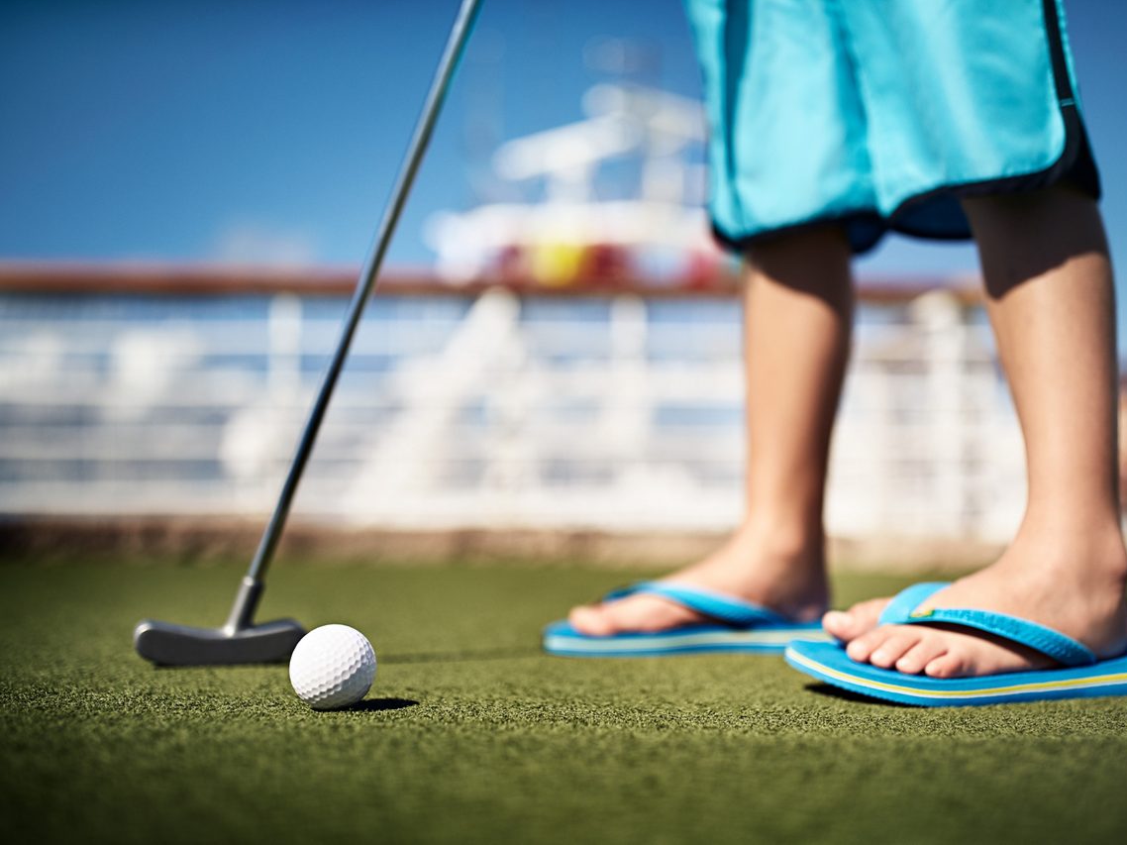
20 mm of clearance, enough for the golf ball located at x=333, y=667? Write 1 for yes and 0 for no. 0
How far is the blue flip flop located at x=996, y=686 located from the flip flop strap located at x=986, y=623, in millimetres? Best guess: 32 mm.
